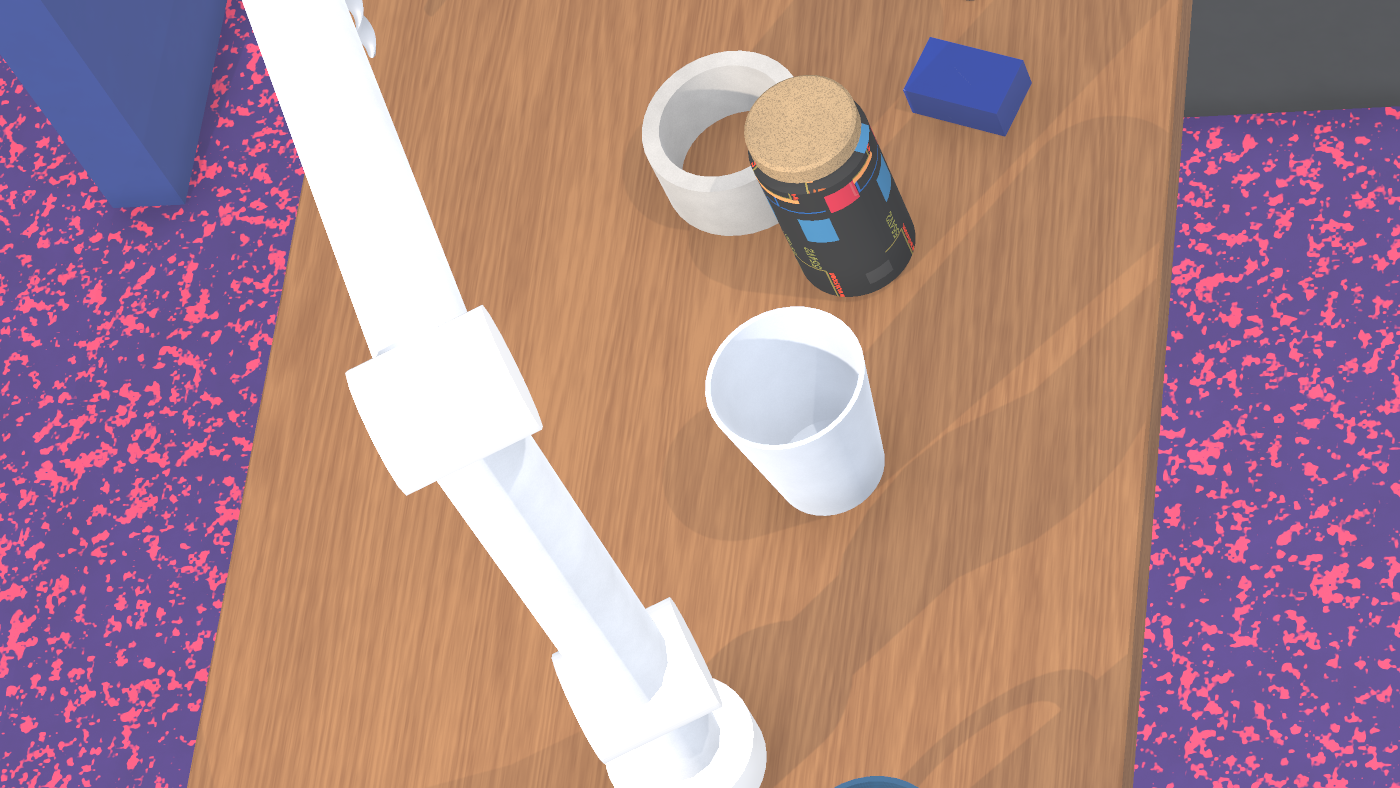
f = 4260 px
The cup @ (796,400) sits 7.7 ft from the camera.
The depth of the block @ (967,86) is 8.0 ft.
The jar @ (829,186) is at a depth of 7.6 ft.
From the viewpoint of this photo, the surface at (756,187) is 8.0 ft away.
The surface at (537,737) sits 7.7 ft from the camera.
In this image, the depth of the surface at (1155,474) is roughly 7.7 ft.
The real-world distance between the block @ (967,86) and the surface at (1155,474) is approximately 0.9 ft.
